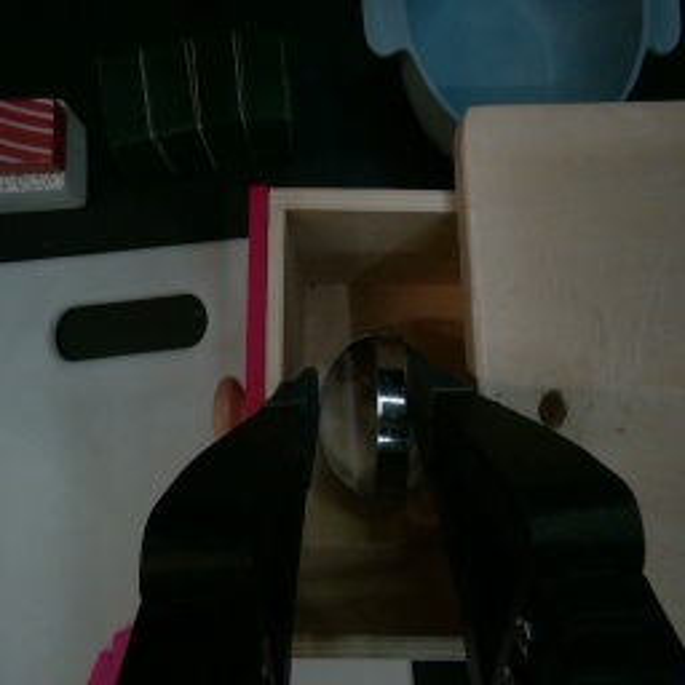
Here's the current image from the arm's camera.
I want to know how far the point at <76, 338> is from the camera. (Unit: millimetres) about 218 millimetres
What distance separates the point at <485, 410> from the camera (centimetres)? about 10 centimetres
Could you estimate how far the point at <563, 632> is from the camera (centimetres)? about 6 centimetres
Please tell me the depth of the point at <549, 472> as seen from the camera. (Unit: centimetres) about 8 centimetres
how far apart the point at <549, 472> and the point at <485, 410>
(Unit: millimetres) about 26 millimetres
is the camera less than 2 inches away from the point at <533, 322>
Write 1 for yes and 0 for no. 0
